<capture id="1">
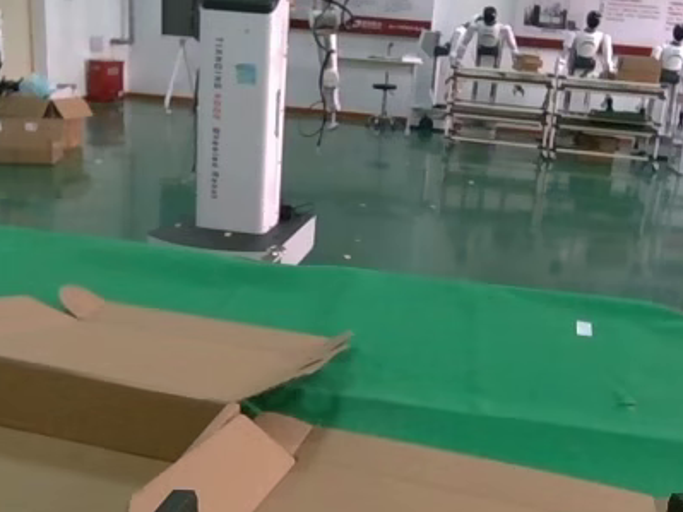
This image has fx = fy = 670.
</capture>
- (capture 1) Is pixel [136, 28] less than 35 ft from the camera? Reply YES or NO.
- YES.
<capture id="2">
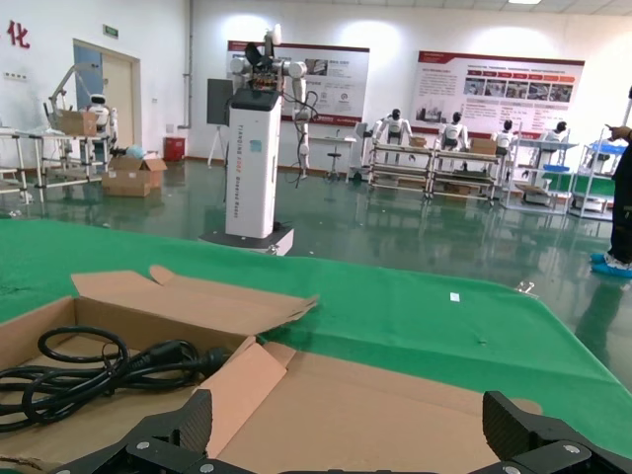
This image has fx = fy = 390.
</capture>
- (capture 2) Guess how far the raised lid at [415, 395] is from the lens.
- 1.4 ft.
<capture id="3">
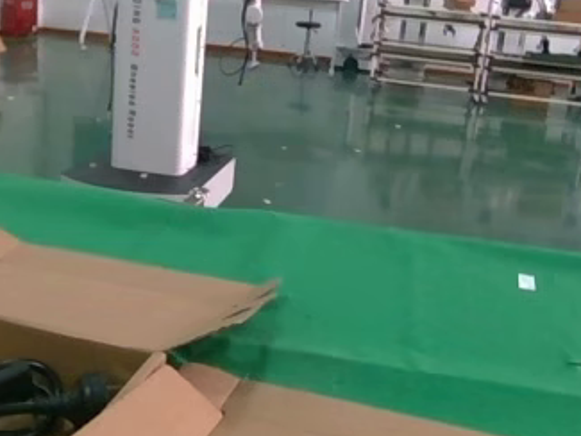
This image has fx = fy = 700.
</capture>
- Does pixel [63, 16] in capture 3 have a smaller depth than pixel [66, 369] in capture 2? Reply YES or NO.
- NO.
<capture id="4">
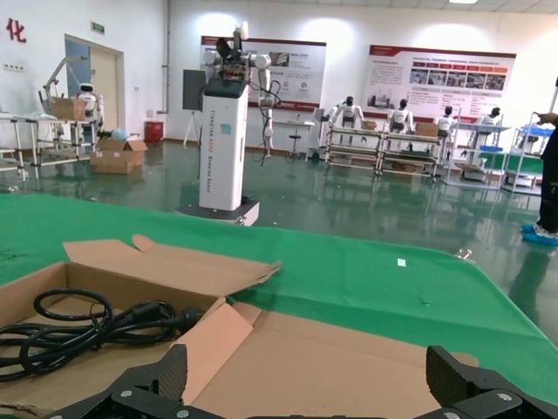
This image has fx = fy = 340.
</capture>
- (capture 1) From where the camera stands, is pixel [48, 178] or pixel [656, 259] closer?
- Pixel [656, 259].
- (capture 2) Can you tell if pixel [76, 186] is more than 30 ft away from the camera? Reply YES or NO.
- NO.
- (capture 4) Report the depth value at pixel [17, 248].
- 2.0 ft.
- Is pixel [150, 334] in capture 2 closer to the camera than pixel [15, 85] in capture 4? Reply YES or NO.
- YES.
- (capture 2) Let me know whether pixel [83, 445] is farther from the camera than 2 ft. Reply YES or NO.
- NO.
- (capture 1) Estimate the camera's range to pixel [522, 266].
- 10.8 ft.
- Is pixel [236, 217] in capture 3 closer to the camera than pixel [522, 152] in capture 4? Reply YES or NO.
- YES.
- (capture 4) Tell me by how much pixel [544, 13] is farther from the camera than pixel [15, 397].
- 17.4 ft.
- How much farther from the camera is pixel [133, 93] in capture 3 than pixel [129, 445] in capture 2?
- 8.1 ft.
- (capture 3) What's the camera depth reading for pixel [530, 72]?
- 19.6 ft.
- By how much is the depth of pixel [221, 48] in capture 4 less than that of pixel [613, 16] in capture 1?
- 11.8 ft.
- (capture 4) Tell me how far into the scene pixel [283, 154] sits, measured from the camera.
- 22.5 ft.
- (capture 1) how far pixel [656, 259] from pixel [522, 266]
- 2.7 ft.
